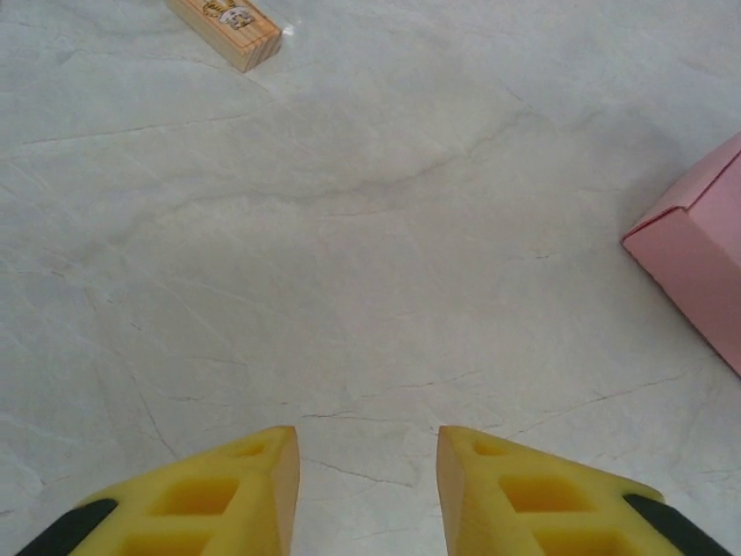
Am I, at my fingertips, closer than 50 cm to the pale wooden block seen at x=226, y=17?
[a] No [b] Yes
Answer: [b] Yes
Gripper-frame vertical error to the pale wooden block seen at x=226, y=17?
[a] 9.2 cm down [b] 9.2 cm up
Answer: [b] 9.2 cm up
